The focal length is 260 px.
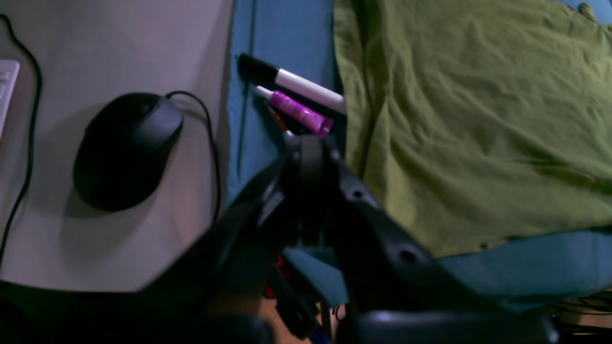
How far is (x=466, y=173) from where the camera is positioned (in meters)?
0.29

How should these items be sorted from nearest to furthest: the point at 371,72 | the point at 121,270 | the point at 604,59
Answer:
the point at 121,270, the point at 371,72, the point at 604,59

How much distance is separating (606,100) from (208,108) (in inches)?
20.86

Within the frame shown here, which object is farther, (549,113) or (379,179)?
(549,113)

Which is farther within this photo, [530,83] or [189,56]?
[530,83]

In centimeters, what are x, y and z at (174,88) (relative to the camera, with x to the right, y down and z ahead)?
(-13.7, -8.7, 26.1)

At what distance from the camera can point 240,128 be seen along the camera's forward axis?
0.852 ft

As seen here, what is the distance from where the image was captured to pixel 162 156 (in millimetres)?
230

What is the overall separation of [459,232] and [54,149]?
403mm

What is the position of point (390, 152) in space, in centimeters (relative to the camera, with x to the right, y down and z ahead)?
(8.8, -2.5, 28.8)

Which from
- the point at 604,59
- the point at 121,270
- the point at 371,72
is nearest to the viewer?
the point at 121,270

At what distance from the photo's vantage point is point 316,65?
294 millimetres

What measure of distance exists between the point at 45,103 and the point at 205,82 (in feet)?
0.47

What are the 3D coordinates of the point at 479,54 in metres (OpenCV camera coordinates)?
(0.220, -0.158, 0.338)

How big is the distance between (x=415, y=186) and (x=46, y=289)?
0.35 meters

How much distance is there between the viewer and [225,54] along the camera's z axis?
277mm

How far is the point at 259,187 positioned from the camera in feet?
0.28

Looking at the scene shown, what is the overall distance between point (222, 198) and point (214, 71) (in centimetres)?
13.3

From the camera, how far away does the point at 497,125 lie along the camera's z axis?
0.32 metres

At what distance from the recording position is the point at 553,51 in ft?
1.19

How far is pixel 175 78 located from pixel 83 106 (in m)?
0.09

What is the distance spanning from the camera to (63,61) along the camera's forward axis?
0.25m
